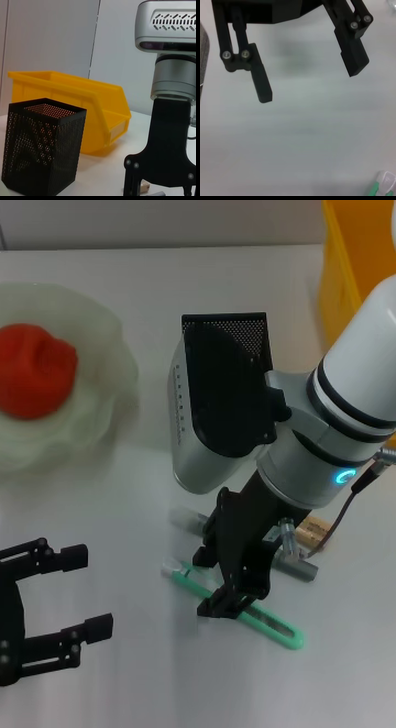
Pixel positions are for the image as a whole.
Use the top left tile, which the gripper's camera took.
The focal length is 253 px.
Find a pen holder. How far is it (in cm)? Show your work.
Position in the image: (40, 152)
Edges: (4, 143), (79, 154)
Size in the image = sqrt((79 - 4)^2 + (154 - 143)^2) = 76 px
True size: about 9.9 cm
Distance = focal length * true size / size in the image = 253 * 9.9 / 76 = 33.0 cm
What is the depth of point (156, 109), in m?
0.232
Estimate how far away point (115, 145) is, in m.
0.548
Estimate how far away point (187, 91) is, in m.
0.217
